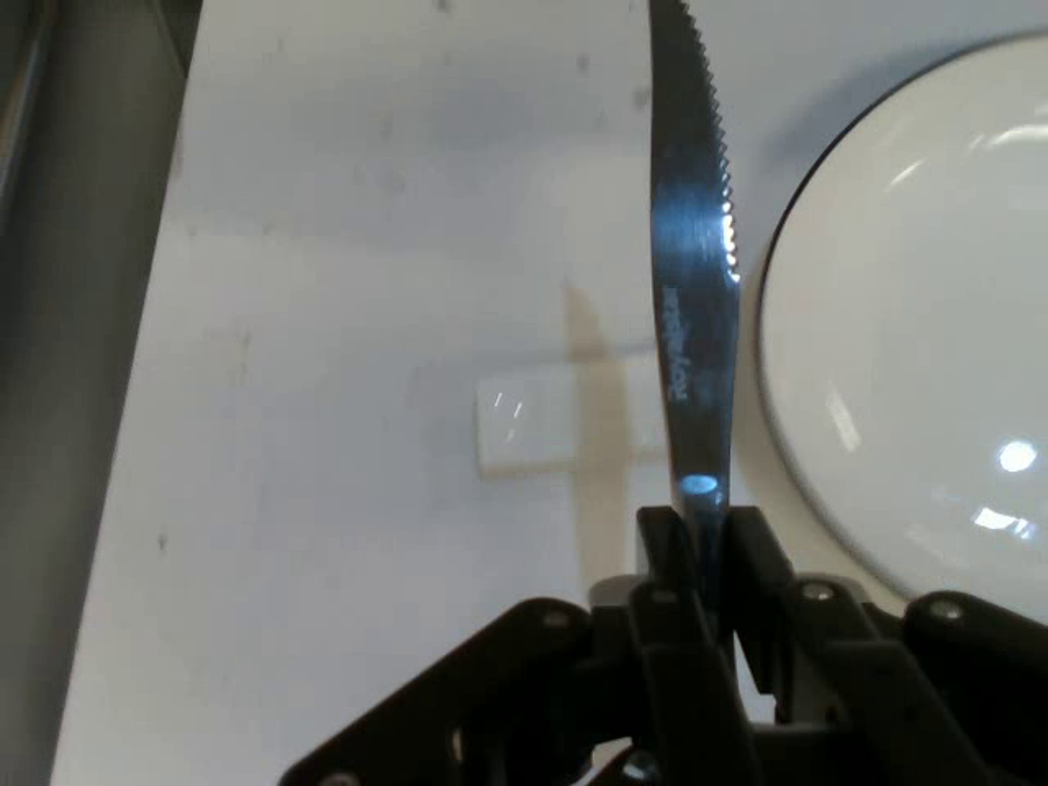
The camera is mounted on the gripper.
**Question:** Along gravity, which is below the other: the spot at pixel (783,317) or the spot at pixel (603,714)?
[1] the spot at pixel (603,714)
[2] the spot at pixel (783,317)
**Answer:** 2

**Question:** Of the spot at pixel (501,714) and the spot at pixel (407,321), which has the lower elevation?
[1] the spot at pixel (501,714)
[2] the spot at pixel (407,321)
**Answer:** 2

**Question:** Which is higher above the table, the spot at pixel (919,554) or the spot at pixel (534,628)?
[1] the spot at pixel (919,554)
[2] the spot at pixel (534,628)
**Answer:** 2

